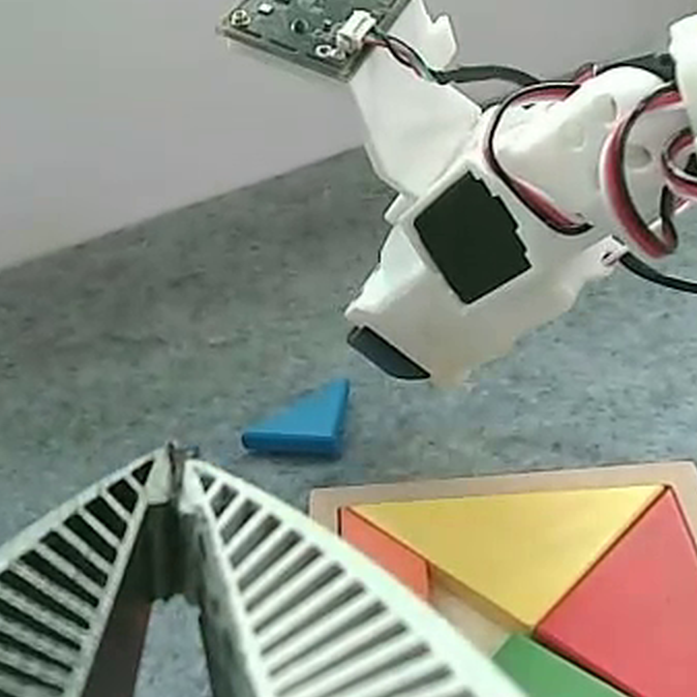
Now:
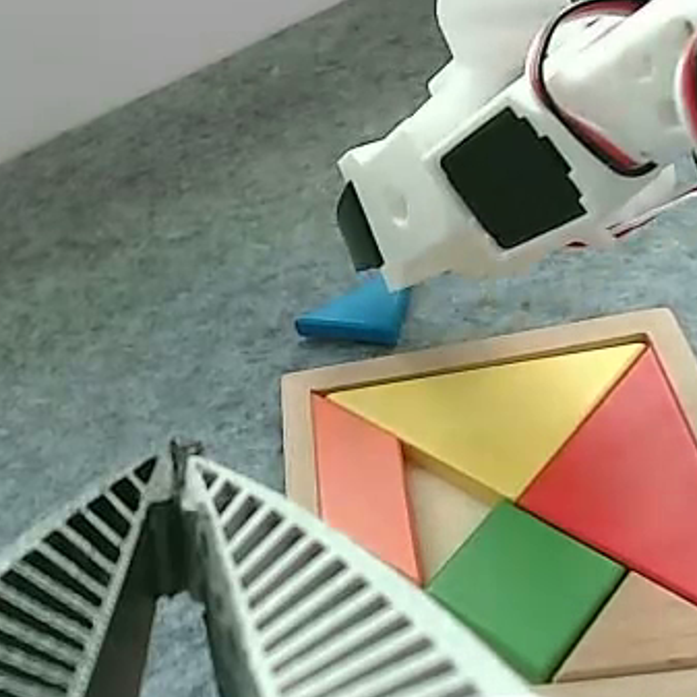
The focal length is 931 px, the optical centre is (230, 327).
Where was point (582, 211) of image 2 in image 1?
moved
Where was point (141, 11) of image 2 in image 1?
[204, 126]
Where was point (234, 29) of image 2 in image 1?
[289, 151]
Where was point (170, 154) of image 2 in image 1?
[218, 261]
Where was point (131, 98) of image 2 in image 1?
[184, 204]
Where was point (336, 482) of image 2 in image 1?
hidden
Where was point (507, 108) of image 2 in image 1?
moved
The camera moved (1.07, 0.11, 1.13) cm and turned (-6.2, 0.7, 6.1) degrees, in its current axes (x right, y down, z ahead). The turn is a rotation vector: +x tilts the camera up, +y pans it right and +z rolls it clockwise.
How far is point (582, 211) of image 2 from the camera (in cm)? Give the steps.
In image 1: it moved, so can't triangulate
Depth ≈ 19.7 cm
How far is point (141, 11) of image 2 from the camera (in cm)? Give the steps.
In image 1: (204, 126)
Lens distortion: small
Corrected for the turn = (204, 126) rotated by (6.2, -0.7, -6.1) degrees = (164, 22)
Parallax in x = 164 - 141 = 23 px
Pixels from centre = 164 - 230 = -66 px
Depth = (focal length × move right - pixels from centre × move ahead) / parallax = (931 × 1.07 - (-66) × 1.13) / 23 = (996.17 - (-74.58)) / 23 = 1070.75 / 23 = 46.6 cm
